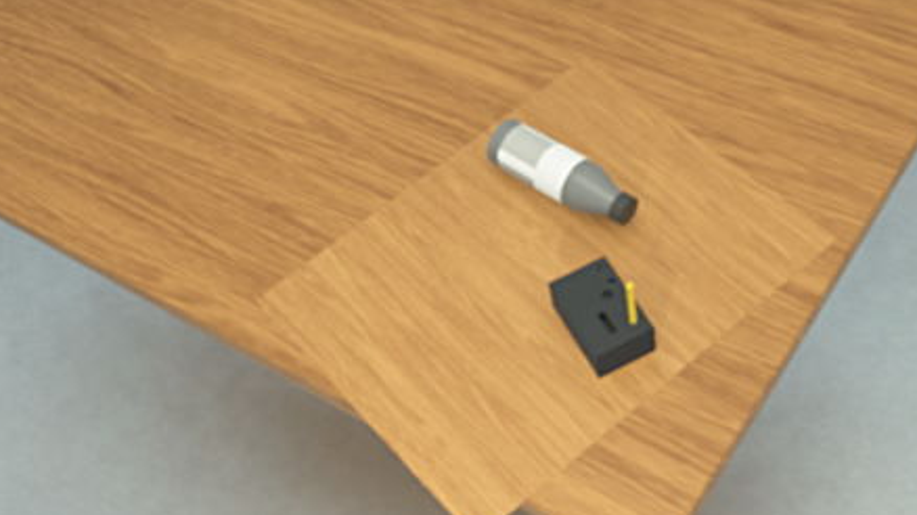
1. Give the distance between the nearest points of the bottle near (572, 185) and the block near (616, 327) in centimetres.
5
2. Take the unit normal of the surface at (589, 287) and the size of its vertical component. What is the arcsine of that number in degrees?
89
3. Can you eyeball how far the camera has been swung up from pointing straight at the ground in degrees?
37
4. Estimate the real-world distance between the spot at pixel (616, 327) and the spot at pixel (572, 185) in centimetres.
17
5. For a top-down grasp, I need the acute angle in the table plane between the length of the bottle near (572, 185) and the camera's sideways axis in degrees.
42
